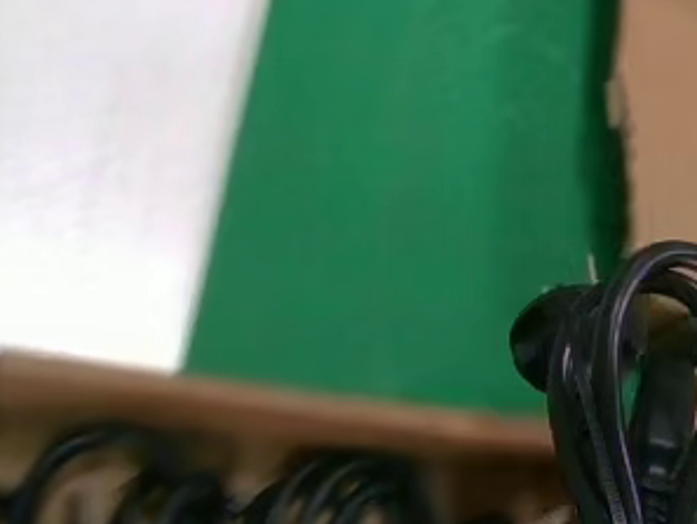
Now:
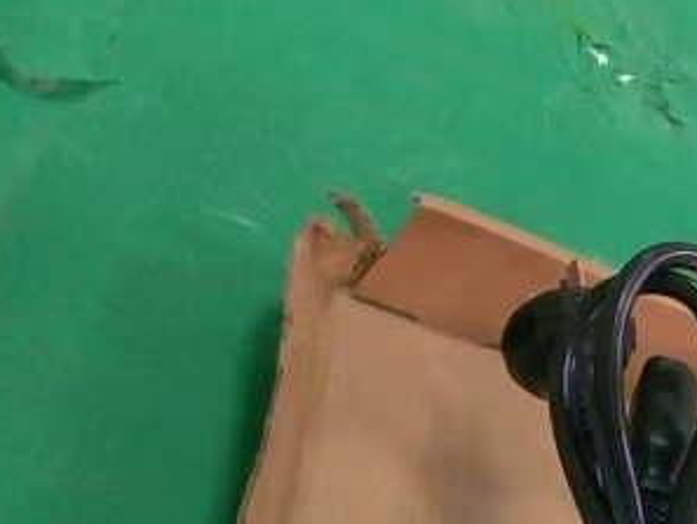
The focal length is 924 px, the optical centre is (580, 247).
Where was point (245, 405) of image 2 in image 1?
out of view
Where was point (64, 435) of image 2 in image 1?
out of view
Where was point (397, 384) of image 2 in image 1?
out of view
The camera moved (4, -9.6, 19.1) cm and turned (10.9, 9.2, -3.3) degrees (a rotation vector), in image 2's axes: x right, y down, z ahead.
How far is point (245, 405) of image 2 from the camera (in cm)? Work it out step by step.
Match in image 1: out of view, so can't triangulate
Depth by eye ~ 27.8 cm
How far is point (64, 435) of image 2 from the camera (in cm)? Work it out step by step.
Match in image 1: out of view, so can't triangulate
Depth by eye ~ 24.4 cm
